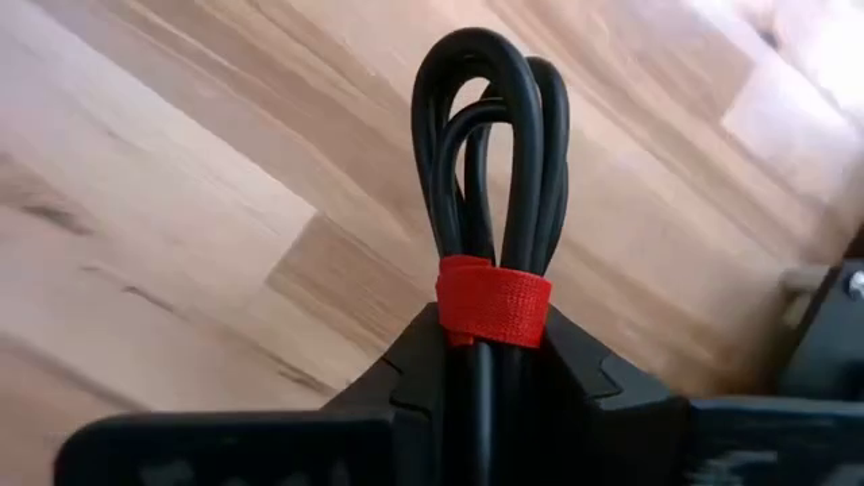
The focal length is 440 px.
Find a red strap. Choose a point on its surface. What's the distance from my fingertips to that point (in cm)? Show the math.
Where the fingertips would meet: at (482, 317), depth ≈ 10.9 cm
Red strap: at (493, 299), depth ≈ 7.9 cm
Ahead = object depth - fingertip depth = 7.9 - 10.9 = -3.0 cm
Right of the fingertips ≈ -0.1 cm
Down from the fingertips ≈ -0.8 cm
Total distance = sqrt(ahead^2 + right^2 + down^2) = sqrt((-3.0)^2 + (-0.1)^2 + (-0.8)^2) = 3.1 cm
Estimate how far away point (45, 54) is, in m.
0.152
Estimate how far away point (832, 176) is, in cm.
21.0
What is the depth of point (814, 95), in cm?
20.8
